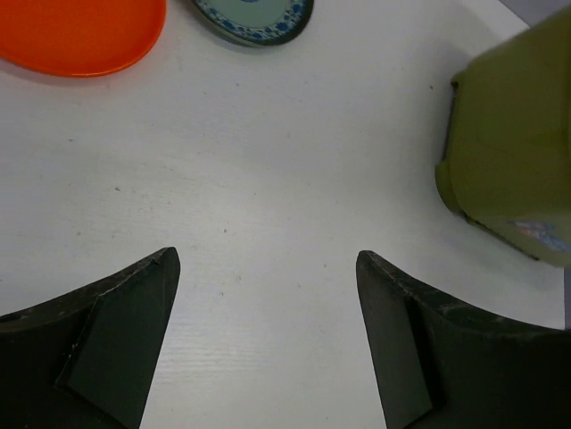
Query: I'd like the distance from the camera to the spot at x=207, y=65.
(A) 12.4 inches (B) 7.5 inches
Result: (A) 12.4 inches
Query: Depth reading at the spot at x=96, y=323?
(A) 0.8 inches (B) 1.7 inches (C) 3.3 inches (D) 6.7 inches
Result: (C) 3.3 inches
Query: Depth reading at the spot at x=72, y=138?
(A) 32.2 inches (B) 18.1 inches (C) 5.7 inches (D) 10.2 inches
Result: (D) 10.2 inches
